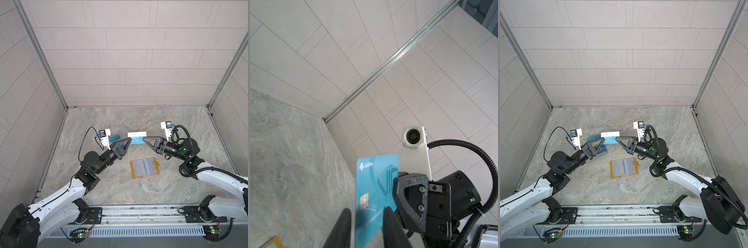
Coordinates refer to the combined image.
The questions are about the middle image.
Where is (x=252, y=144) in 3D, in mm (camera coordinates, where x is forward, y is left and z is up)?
(375, 328, -51)

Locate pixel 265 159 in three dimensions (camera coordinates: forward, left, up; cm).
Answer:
(37.8, 29.7, -8.9)

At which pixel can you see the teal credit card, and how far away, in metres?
[375, 184], 0.111 metres

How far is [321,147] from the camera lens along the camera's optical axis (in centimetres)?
65.5

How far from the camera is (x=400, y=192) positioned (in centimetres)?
14.7

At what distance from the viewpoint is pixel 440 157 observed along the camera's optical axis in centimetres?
69.8

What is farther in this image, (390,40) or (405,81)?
(405,81)

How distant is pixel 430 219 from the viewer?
0.184 m

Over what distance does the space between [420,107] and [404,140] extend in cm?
57.5

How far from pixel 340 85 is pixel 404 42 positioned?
40.8 centimetres

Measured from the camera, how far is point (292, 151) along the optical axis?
0.486 m

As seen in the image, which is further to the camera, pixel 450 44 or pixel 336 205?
pixel 450 44

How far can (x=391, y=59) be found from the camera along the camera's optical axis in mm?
848

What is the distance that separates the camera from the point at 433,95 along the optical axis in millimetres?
762

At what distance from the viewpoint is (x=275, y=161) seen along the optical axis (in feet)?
1.311

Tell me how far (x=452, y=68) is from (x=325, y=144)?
28.39 inches

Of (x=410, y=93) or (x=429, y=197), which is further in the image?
(x=410, y=93)

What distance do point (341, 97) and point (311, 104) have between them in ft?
0.586
